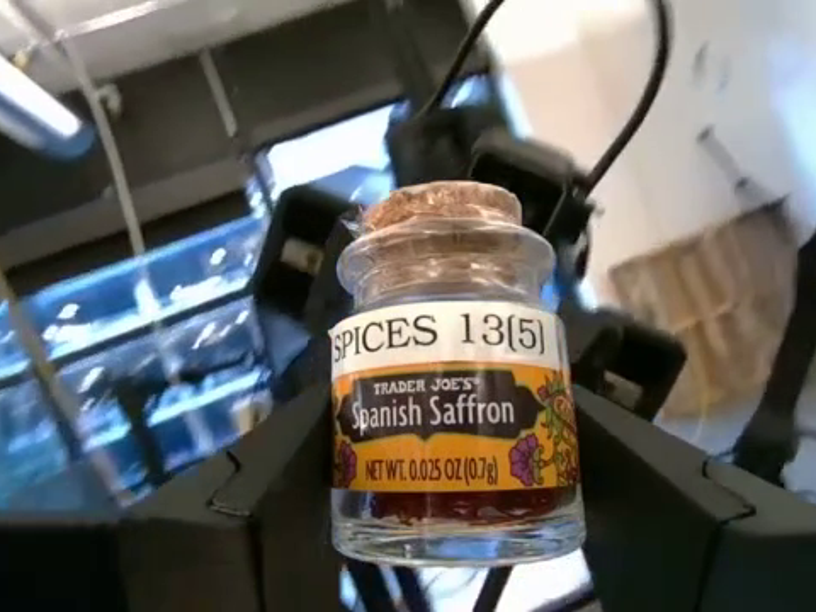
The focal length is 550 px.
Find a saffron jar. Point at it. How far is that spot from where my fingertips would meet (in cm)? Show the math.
Where the fingertips would meet: pixel (445, 407), depth ≈ 11.0 cm
Saffron jar: pixel (453, 383), depth ≈ 8.3 cm
Forward = object depth - fingertip depth = 8.3 - 11.0 = -2.7 cm
Right of the fingertips ≈ -0.1 cm
Down from the fingertips ≈ -0.8 cm
Total distance = sqrt(forward^2 + right^2 + down^2) = sqrt((-2.7)^2 + (-0.1)^2 + (-0.8)^2) = 2.8 cm
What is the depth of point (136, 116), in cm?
337.8
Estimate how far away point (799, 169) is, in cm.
306.4
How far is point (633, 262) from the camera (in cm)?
359.8
